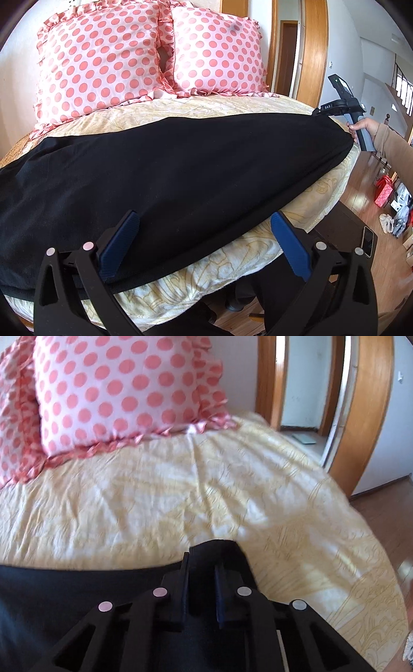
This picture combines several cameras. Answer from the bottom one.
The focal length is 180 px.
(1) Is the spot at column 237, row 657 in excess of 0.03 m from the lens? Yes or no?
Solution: Yes
